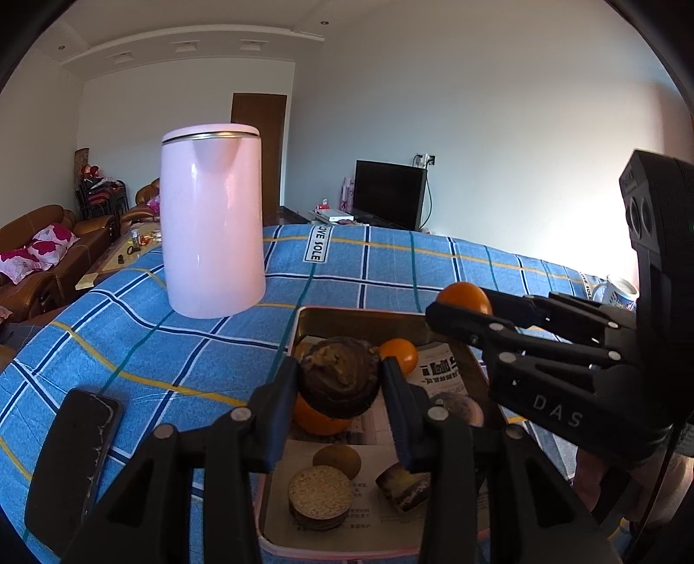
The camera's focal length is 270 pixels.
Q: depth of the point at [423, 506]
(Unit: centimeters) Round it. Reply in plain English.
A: The point at [423, 506] lies at roughly 12 cm from the camera.
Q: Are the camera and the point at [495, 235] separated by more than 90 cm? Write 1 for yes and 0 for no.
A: 1
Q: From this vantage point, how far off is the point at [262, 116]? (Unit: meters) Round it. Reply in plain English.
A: The point at [262, 116] has a depth from the camera of 3.37 m.
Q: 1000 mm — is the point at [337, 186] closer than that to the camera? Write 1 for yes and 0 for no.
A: 0
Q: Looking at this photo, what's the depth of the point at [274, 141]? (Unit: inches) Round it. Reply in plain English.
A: The point at [274, 141] lies at roughly 146 in from the camera.
